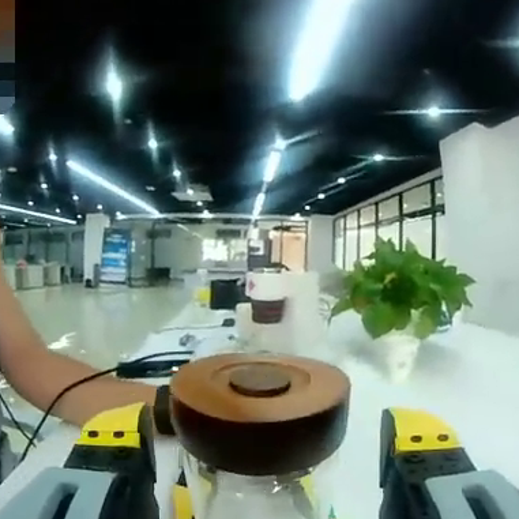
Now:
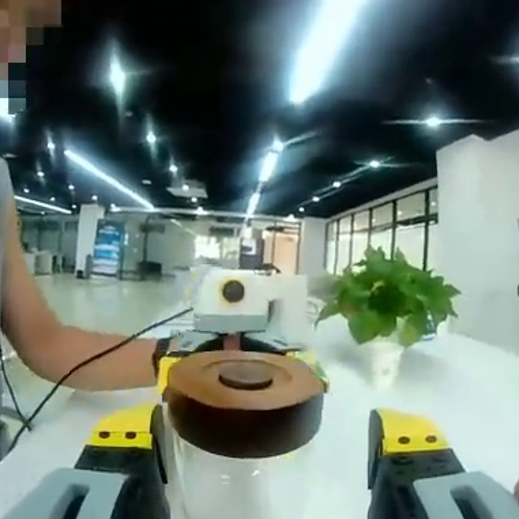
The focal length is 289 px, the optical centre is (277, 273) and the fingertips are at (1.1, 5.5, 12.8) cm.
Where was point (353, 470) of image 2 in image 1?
[363, 467]
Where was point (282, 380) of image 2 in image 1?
[300, 383]
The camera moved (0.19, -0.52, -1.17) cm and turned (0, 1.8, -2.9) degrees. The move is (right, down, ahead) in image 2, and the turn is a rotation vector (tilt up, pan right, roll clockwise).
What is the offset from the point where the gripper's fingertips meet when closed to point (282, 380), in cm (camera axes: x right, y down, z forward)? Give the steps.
Same point in image 1: (300, 383)
Lens distortion: small
With the camera's turn undone = (300, 383) rotated by (0, -1.8, 2.9) degrees = (285, 384)
Disparity in y = 384 - 380 = 4 px, too small to triangulate
Depth by eye ≈ 12.0 cm
Right of the camera ≈ 0.2 cm
Down from the camera ≈ 4.6 cm
From the fingertips = (right, down, depth) - fingertips = (0.2, 4.6, 12.0) - (1.1, 5.5, 12.8) = (-0.9, -0.9, -0.8) cm
Is that point where the fingertips would close? yes
